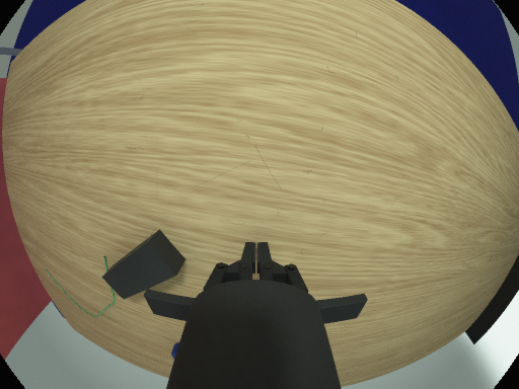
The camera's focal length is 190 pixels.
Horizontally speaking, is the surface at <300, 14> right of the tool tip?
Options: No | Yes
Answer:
Yes
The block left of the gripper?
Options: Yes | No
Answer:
Yes
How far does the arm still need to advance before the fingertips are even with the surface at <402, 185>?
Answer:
0.5 centimetres
